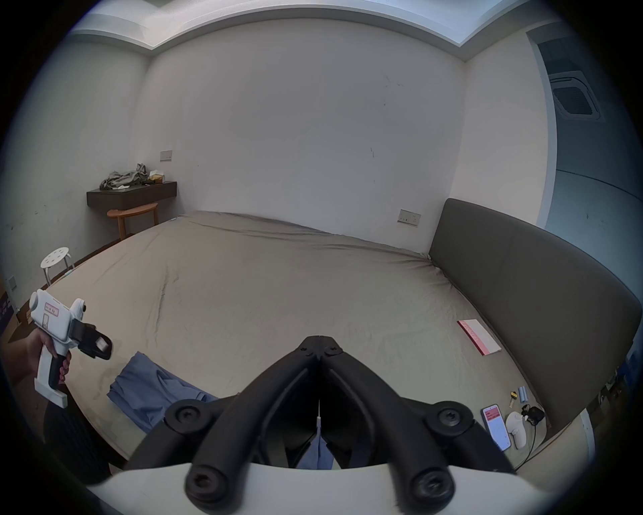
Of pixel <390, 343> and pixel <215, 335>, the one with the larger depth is pixel <390, 343>.
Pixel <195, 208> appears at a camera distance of 1411mm.
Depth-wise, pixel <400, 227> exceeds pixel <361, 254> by 232mm.
